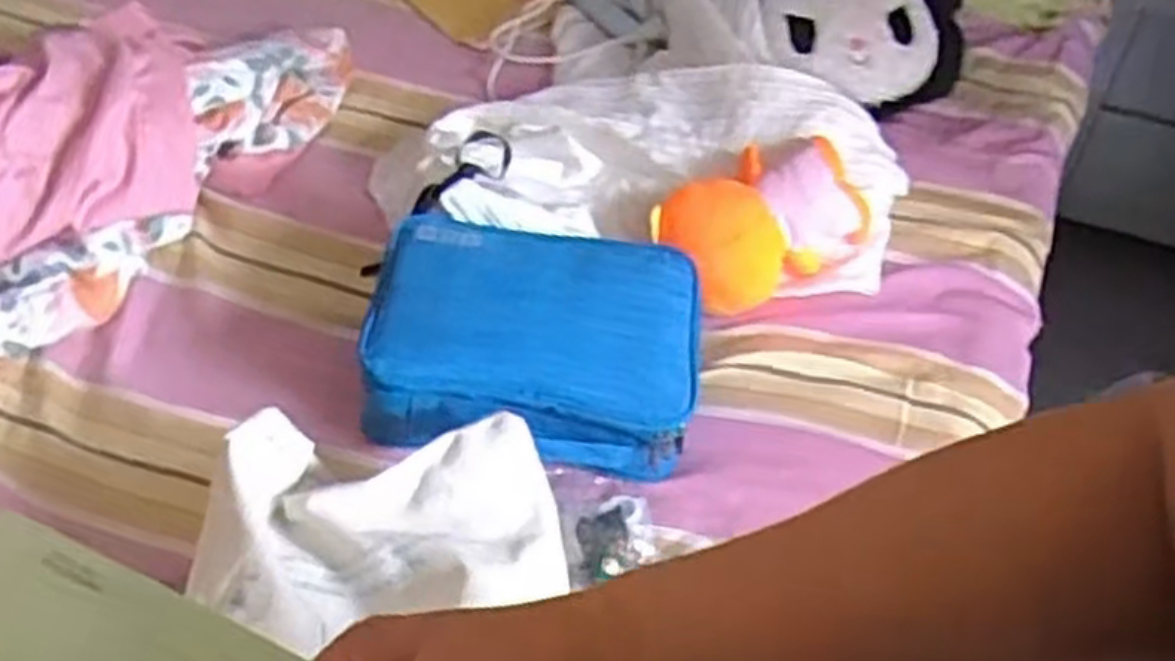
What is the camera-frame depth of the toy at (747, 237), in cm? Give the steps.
Edges: (653, 241), (826, 138)
True size across the line of sight ≈ 18.7 cm
Size in pixels = √((826 − 653)² + (241 − 138)²) = 201 px
Focal length ≈ 1120 px
Depth = focal length × true size / size in pixels = 1120 × 18.7 / 201 = 104.2 cm
